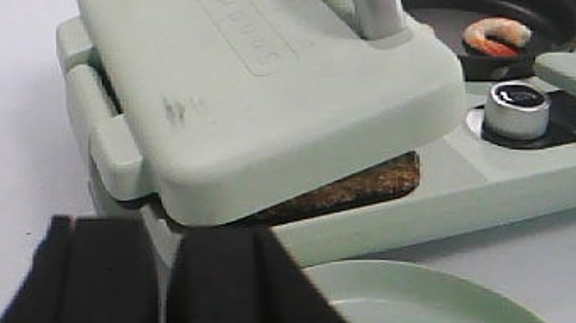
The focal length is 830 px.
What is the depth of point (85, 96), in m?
0.497
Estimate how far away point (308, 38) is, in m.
0.453
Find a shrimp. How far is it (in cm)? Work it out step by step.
Pixel: (495, 36)
Endpoints: (463, 36), (530, 36)
Apparent span = 530 - 463 = 67 px
Physical span: about 4.4 cm
Distance from the camera = focal length * physical span / apparent span = 830 * 4.4 / 67 = 54.5 cm
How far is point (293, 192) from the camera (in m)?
0.406
